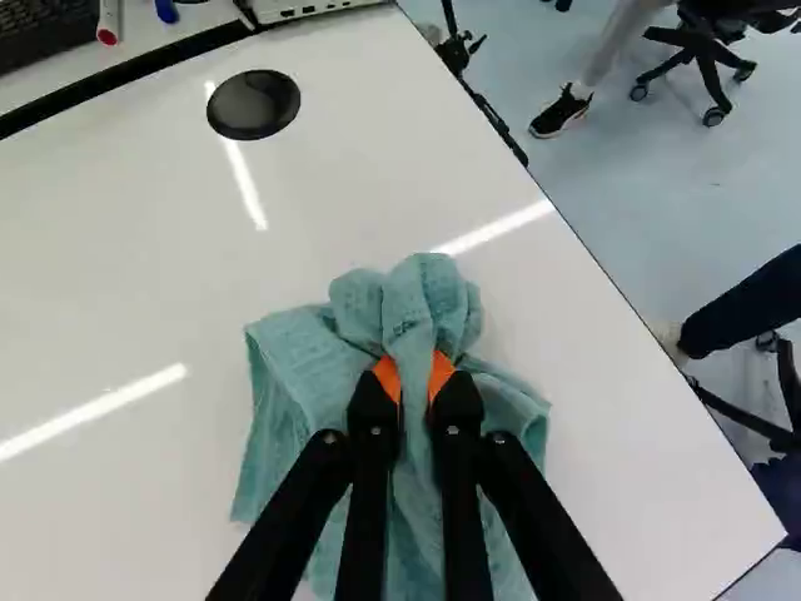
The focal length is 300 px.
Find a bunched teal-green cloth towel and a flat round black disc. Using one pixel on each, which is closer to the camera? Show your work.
Bunched teal-green cloth towel: at (433, 287), depth ≈ 15.8 cm
Flat round black disc: at (252, 104), depth ≈ 28.2 cm
Compare the depths: 15.8 < 28.2
Closer to the camera: bunched teal-green cloth towel
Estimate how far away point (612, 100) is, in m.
1.36
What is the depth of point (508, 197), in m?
0.26
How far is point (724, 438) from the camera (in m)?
0.20
